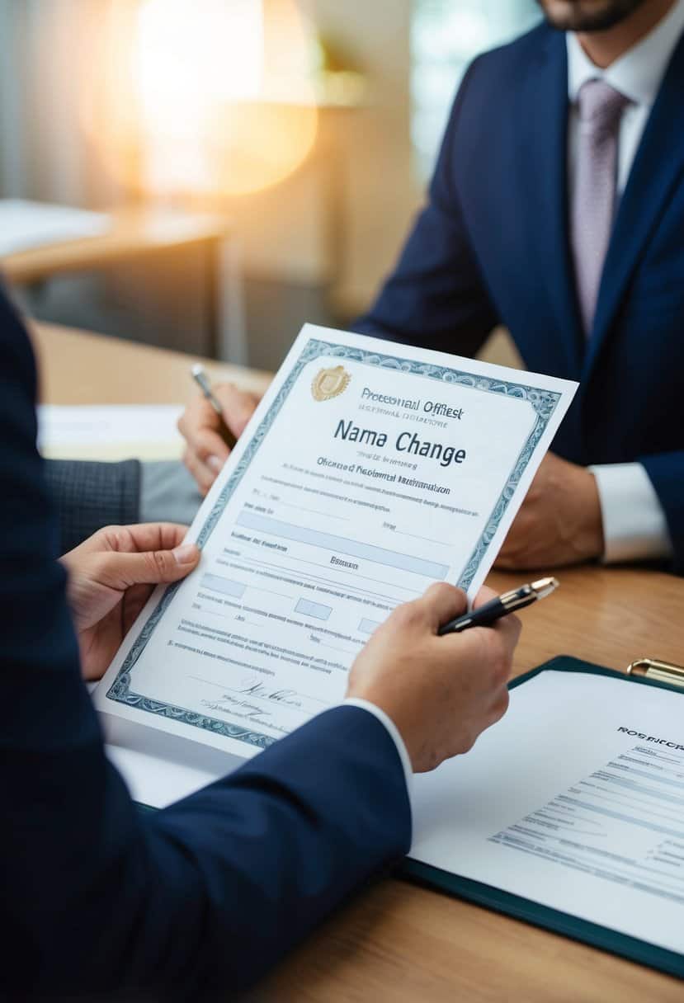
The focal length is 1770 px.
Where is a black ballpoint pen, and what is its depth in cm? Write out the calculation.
Position in the image: (502, 606)
Edges: (438, 634), (558, 581)
Size in the image = sqrt((558 - 438)**2 + (634 - 581)**2) = 131 px
True size ~ 8.7 cm
Distance from the camera = focal length * true size / size in the image = 1770 * 8.7 / 131 = 117.5 cm
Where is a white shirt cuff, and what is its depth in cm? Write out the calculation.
Position in the image: (631, 514)
Edges: (614, 463), (646, 560)
Size in the image = sqrt((646 - 614)**2 + (560 - 463)**2) = 102 px
True size ~ 9.2 cm
Distance from the camera = focal length * true size / size in the image = 1770 * 9.2 / 102 = 159.6 cm
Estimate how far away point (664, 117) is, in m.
1.817
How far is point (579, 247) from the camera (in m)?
1.952
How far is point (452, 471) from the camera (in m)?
1.253
